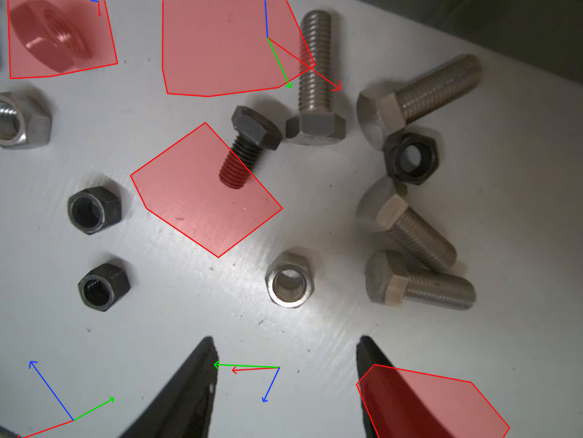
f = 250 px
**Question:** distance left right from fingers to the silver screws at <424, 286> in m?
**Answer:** Right 0.067 m

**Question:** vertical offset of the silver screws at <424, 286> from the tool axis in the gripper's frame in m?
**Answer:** Up 0.005 m

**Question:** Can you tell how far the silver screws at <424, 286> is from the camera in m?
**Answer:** 0.120 m

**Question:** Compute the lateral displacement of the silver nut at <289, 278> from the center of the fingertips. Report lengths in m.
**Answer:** Right 0.004 m

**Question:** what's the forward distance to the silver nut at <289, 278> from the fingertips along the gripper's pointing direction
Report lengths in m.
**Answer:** 0.045 m

